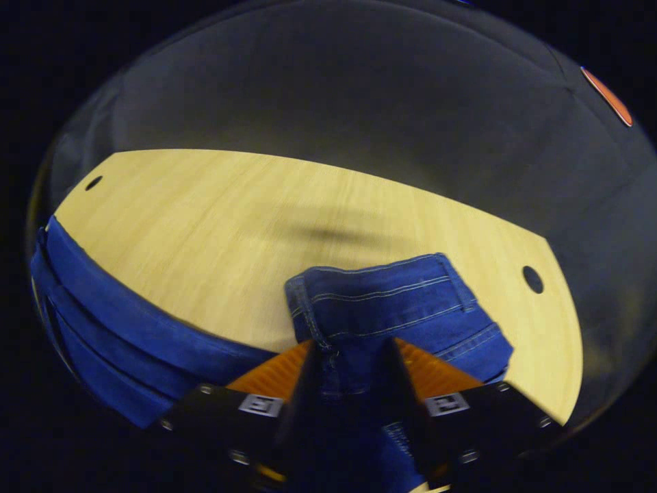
**Report the depth value at the spot at pixel (211, 216).**
23.4 cm

**Let me know whether the spot at pixel (493, 279) is farther from the camera than 50 cm.**
No

**Need depth of the spot at pixel (368, 192) from the camera.**
31.4 cm

**depth from camera for the spot at pixel (506, 312)**
18.9 cm

**Depth to the spot at pixel (475, 276), please.**
22.3 cm

**Checking: how far is the spot at pixel (389, 90) from my camera right now?**
22.9 cm

